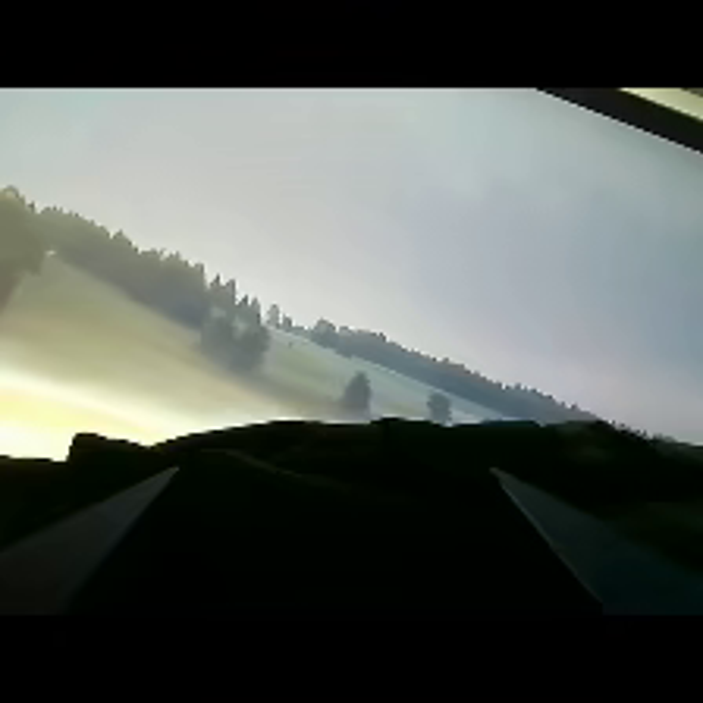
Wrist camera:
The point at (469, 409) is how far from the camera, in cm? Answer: 47.3
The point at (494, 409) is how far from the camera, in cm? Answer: 47.8
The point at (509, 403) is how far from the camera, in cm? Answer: 48.2
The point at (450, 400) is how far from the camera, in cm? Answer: 47.4
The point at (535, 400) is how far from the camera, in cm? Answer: 48.7
